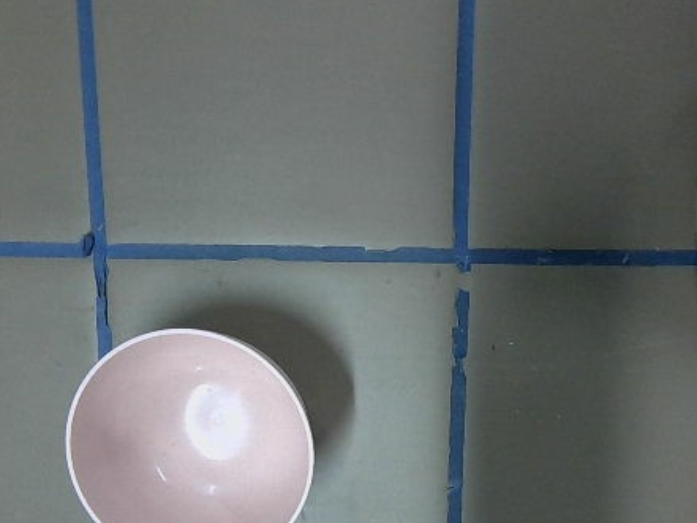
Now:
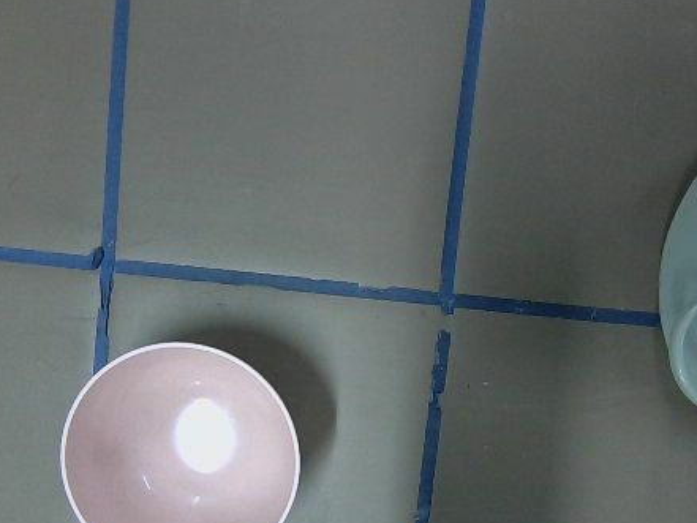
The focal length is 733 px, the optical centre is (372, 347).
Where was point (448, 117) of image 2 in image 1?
[447, 53]
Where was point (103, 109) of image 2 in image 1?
[76, 84]
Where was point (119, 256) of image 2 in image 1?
[110, 241]
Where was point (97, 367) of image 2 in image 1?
[98, 359]
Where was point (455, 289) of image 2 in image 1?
[471, 244]
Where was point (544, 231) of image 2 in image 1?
[564, 171]
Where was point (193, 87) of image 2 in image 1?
[168, 50]
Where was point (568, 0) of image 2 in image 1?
out of view
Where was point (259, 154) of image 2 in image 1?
[246, 115]
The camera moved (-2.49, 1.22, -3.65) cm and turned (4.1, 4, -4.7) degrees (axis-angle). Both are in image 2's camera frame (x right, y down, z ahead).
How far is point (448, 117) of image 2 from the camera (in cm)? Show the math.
In image 1: (447, 53)
Lens distortion: small
With the camera's turn undone = (447, 53) rotated by (-4.1, -4, 4.7) degrees = (415, 118)
Shift in x = 415 - 448 = -33 px
Pixels from centre = 415 - 372 = 43 px
Depth = (focal length * move right - pixels from centre * move ahead) / shift = (733 * (-2.49) - 43 * (-3.65)) / (-33) = (-1825.17 - (-156.95)) / (-33) = -1668.22 / (-33) = 50.6 cm
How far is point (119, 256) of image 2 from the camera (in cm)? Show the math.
In image 1: (110, 241)
Lens distortion: small
With the camera's turn undone = (110, 241) rotated by (-4.1, -4, 4.7) degrees = (61, 268)
Shift in x = 61 - 119 = -58 px
Pixels from centre = 61 - 372 = -311 px
Depth = (focal length * move right - pixels from centre * move ahead) / shift = (733 * (-2.49) - (-311) * (-3.65)) / (-58) = (-1825.17 - 1135.15) / (-58) = -2960.32 / (-58) = 51.0 cm
